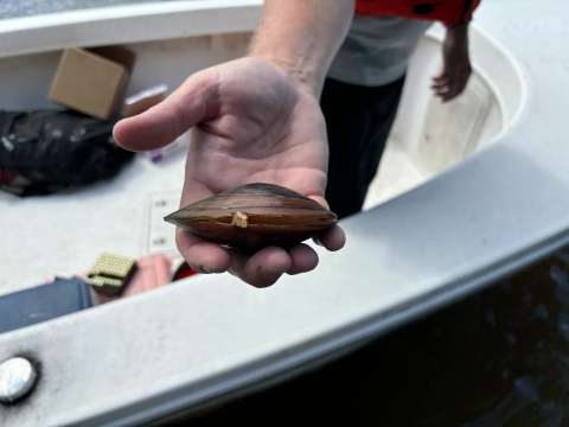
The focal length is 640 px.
The camera depth at the dark brown shell seen at x=255, y=217 is 45.5 cm.
